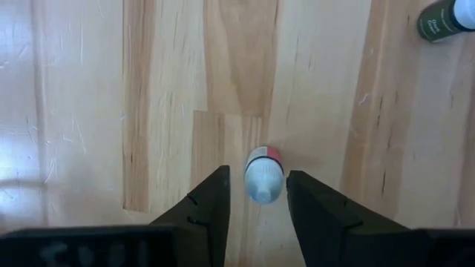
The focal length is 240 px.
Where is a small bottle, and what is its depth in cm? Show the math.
Pixel: (264, 171)
Edges: (245, 175), (283, 175)
Size in the image = 283 − 245 = 38 px
Real size ≈ 1.7 cm
Distance = focal length × real size ÷ size in the image = 240 × 1.7 ÷ 38 = 10.7 cm
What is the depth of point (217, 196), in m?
0.075
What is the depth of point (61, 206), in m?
0.160
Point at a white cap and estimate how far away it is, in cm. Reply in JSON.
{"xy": [462, 13], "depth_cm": 9.5}
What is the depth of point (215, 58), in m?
0.131
